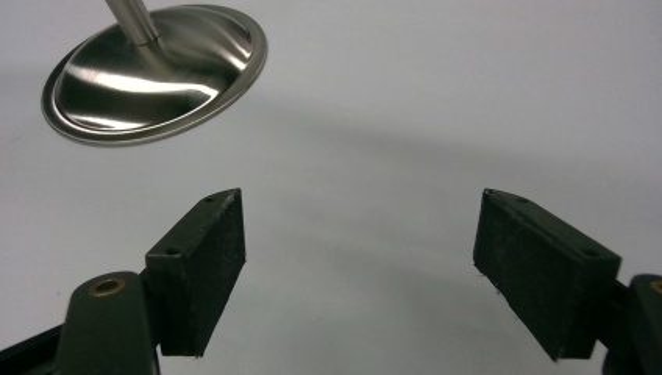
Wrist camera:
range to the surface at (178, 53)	21.3cm
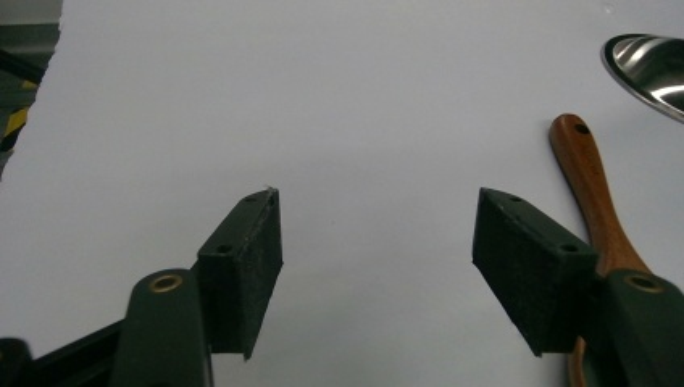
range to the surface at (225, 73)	23.4cm
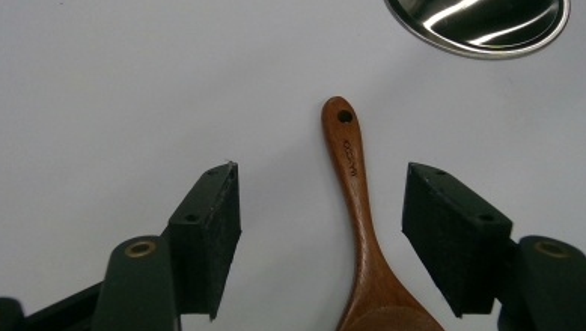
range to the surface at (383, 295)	16.5cm
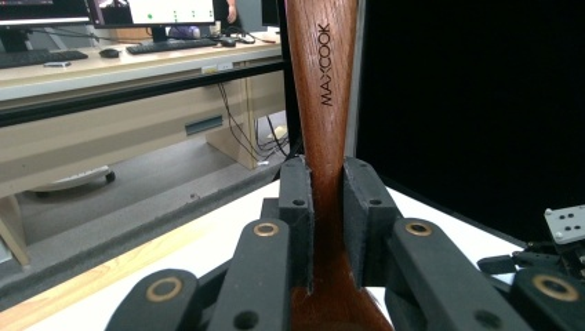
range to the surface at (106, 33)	158.8cm
